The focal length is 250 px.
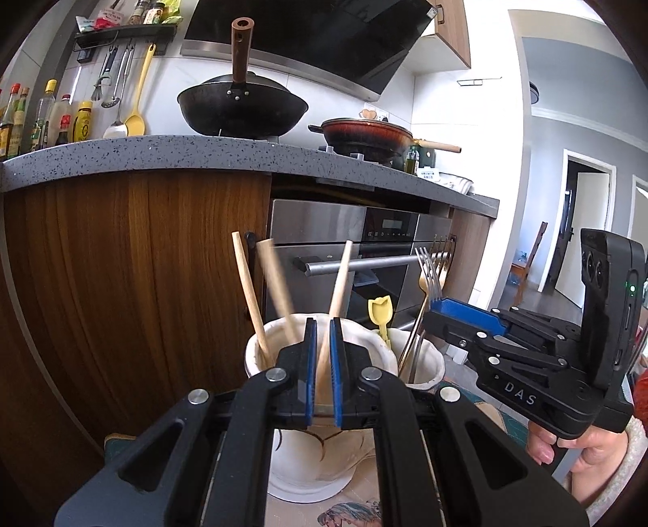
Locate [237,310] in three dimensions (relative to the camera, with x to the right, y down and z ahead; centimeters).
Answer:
(-14.1, 7.5, 40.2)

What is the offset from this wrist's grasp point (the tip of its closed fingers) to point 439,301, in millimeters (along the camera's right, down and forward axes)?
(93, -7, 48)

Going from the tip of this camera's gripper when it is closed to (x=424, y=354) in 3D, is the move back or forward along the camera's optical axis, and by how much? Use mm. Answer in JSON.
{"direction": "forward", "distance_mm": 71}

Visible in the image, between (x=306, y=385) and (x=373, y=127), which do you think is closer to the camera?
(x=306, y=385)

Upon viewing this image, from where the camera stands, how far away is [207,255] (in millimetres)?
343

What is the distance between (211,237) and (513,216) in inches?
44.84

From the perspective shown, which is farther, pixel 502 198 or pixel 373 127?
pixel 502 198

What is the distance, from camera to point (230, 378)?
0.44 metres

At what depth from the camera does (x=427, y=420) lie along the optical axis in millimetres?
63

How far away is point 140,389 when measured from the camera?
1.085 feet

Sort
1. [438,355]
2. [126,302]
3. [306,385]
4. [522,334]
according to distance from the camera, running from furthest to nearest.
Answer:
[126,302]
[438,355]
[522,334]
[306,385]

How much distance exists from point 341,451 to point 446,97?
4.877 feet

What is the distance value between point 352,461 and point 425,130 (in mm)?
1461

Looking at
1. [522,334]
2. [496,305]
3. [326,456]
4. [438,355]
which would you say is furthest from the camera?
[496,305]

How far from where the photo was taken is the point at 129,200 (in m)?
0.25

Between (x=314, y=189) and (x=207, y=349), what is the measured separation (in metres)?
0.35

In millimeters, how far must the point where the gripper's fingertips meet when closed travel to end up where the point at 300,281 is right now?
327

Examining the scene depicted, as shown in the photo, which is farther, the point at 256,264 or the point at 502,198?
the point at 502,198

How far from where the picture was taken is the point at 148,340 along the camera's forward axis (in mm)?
323

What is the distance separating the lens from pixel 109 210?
0.775ft

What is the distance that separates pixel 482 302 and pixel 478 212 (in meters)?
0.49

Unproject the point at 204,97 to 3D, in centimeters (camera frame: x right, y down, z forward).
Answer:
(-25.5, -37.0, 41.0)

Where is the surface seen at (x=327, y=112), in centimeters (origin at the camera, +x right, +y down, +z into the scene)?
(2.9, -66.5, 93.9)

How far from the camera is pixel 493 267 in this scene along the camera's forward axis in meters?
0.95

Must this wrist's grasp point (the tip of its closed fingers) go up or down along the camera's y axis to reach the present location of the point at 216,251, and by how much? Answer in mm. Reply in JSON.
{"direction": "up", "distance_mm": 57}

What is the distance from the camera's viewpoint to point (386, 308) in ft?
0.71

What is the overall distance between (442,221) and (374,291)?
0.31 meters
